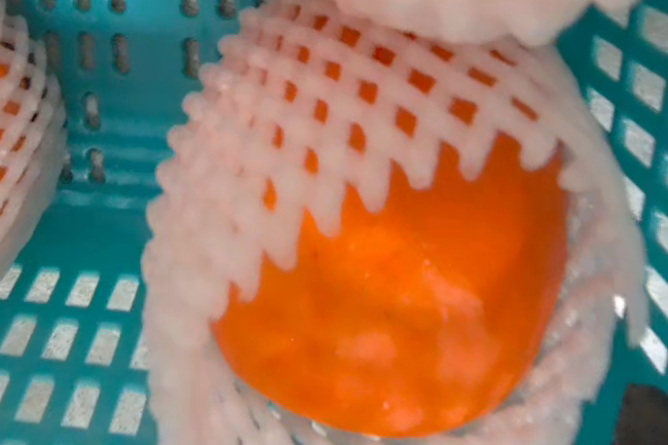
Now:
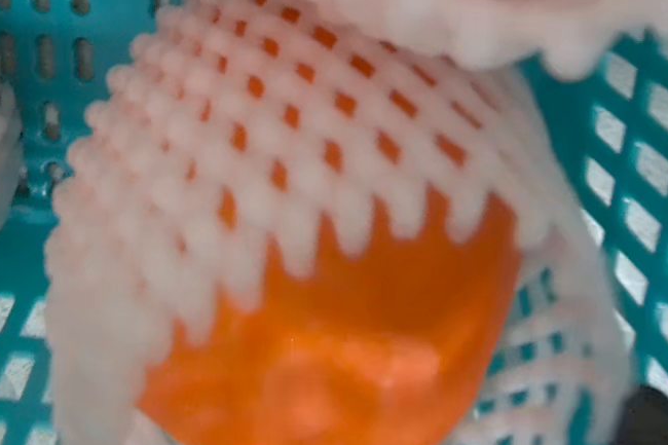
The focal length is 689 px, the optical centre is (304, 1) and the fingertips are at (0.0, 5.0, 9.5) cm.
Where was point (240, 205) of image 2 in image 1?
[279, 189]
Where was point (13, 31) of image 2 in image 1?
[58, 28]
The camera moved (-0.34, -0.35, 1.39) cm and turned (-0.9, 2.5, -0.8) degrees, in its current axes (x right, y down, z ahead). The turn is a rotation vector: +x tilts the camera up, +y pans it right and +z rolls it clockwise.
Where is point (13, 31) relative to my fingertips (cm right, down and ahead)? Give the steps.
Same point in image 1: (58, 28)
Lens distortion: small
Corrected for the turn = (58, 28) rotated by (0.9, -2.5, 0.8) degrees = (23, 14)
Shift in y = 14 - 31 = -17 px
Pixels from centre = 14 - 1 = 13 px
Depth = (focal length · move down - pixels from centre · move ahead) / shift = (689 · (-0.35) - 13 · 1.39) / (-17) = (-241.15 - 18.07) / (-17) = -259.22 / (-17) = 15.2 cm
Right of the camera = (x - centre x) · depth / focal length = (13 - 304) · 15.2 / 689 = -6.4 cm
Down from the camera = (y - centre y) · depth / focal length = (31 - 1) · 15.2 / 689 = 0.7 cm
Offset = (right, down, depth) - fingertips = (-6.4, 0.7, 15.2) - (0.0, 5.0, 9.5) = (-6.4, -4.3, 5.7) cm
Between the fingers? no
